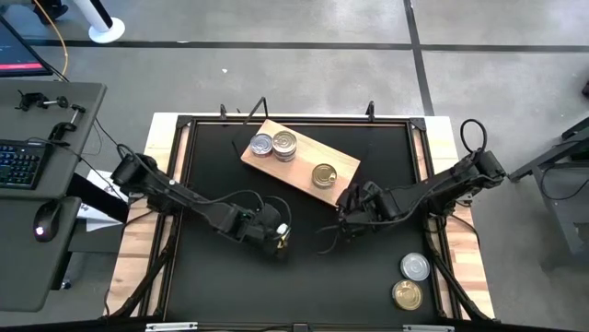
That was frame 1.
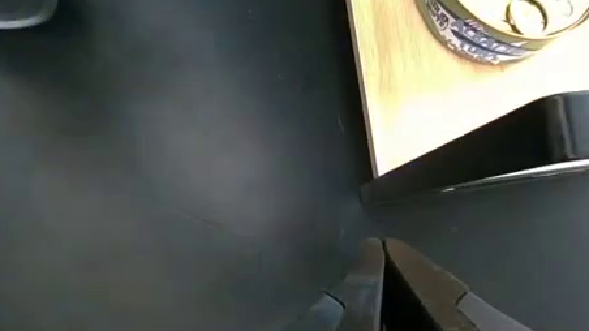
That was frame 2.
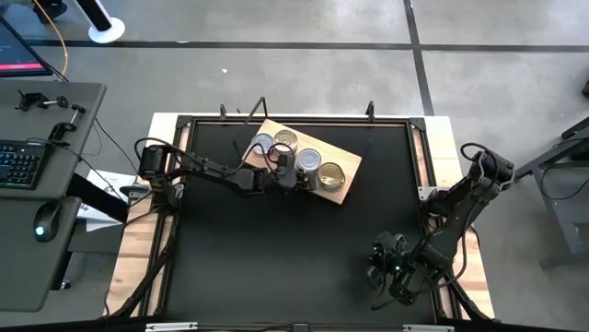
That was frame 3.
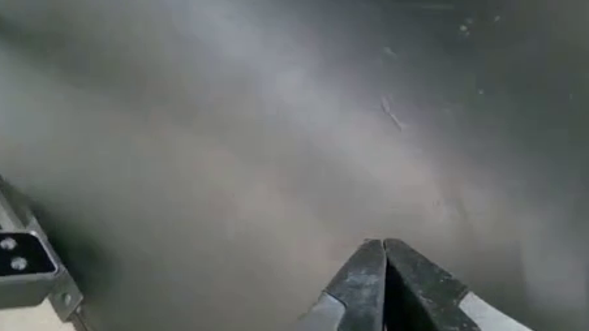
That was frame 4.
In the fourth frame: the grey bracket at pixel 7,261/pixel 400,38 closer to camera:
pixel 400,38
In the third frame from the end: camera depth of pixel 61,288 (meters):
0.23
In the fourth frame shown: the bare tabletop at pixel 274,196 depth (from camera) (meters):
0.25
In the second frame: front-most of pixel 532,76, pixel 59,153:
pixel 532,76
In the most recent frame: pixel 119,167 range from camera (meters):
0.31
